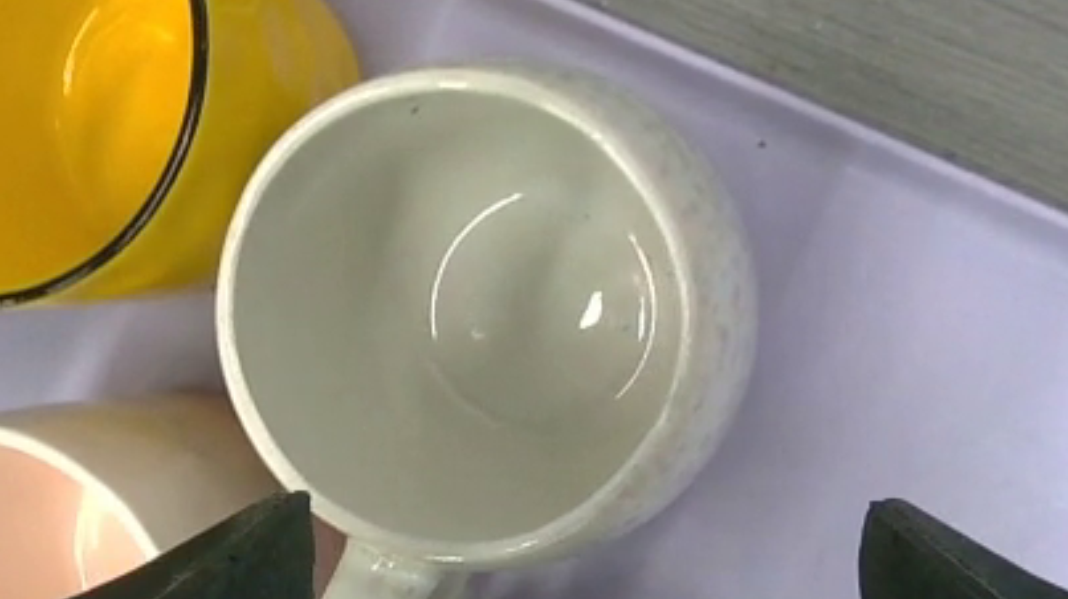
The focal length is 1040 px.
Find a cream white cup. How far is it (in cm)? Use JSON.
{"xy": [486, 276], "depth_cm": 24.7}
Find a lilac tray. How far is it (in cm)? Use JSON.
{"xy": [987, 359], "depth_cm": 23.5}
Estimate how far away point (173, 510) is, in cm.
18.2
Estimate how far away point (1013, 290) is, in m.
0.23
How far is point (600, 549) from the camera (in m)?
0.25
